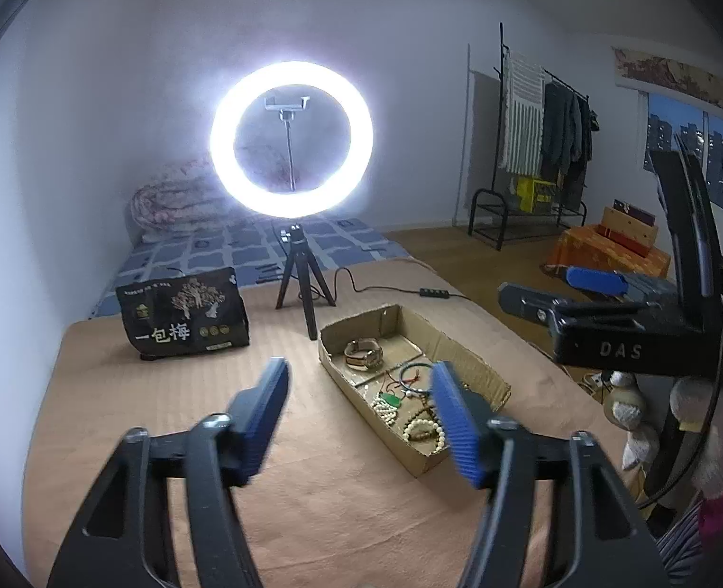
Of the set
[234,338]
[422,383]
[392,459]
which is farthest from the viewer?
[234,338]

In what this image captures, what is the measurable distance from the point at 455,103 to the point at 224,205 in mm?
1793

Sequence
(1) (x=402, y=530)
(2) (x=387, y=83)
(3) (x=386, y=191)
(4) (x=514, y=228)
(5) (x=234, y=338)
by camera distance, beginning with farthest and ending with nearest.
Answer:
(4) (x=514, y=228) → (3) (x=386, y=191) → (2) (x=387, y=83) → (5) (x=234, y=338) → (1) (x=402, y=530)

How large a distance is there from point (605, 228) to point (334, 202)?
1848 mm

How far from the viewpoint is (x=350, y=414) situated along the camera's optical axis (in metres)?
0.380

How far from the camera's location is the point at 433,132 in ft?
5.989

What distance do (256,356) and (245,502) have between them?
0.261 metres

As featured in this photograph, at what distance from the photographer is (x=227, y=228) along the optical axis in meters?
1.107

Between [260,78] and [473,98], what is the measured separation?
85.75 inches

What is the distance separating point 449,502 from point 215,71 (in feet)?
5.949

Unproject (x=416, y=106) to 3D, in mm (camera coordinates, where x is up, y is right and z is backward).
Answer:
(1279, 383, -1674)

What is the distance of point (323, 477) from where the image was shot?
0.293 meters

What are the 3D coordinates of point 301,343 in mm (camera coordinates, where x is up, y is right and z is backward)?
(-88, -107, -512)

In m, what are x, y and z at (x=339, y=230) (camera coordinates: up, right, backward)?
(0.245, -0.086, -1.109)

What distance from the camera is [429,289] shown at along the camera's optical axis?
672 mm

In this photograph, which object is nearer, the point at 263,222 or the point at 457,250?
the point at 263,222

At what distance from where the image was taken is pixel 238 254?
885 millimetres

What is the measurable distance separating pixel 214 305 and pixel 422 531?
0.448m

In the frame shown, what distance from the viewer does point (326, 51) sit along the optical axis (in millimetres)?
1251

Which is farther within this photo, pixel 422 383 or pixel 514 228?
pixel 514 228

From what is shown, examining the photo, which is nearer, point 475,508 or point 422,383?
point 475,508

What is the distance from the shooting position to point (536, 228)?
239.7cm

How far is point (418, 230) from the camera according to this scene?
2.157 metres
